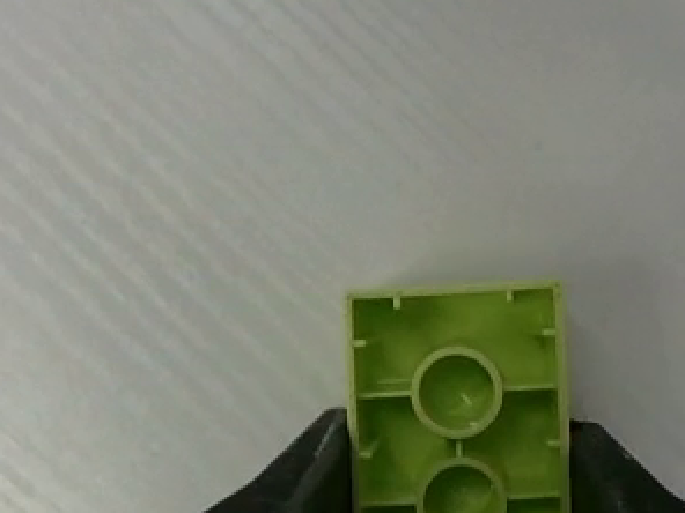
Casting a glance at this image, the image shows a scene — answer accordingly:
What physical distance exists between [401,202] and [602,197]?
0.03 metres

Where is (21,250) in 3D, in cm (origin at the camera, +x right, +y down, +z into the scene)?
(-5.3, -0.1, 16.0)

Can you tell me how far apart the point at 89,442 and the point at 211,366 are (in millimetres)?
24

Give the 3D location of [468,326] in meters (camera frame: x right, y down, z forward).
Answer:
(0.019, 0.010, 0.133)

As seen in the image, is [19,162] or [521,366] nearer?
[521,366]

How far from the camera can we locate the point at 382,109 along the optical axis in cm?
15.3

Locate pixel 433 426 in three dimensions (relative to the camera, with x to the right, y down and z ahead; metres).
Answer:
(0.013, 0.024, 0.126)

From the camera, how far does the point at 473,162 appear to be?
0.493ft

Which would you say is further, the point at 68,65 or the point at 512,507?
the point at 68,65

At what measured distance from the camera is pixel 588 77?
0.15 meters

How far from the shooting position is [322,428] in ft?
0.45

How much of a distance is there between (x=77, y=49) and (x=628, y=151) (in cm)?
9.3

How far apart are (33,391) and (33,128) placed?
0.145 feet

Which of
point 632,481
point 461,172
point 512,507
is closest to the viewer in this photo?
point 632,481

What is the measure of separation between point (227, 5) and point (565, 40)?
0.06m

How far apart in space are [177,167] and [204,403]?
3.9 cm

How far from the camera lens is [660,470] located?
0.14 meters

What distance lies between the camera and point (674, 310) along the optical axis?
144 mm

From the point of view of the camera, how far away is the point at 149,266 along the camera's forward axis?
157 mm

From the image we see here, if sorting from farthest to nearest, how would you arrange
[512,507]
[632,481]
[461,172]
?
[461,172]
[512,507]
[632,481]

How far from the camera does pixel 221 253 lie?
0.16m

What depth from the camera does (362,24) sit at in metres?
0.15

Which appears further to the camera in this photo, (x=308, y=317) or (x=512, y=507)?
(x=308, y=317)
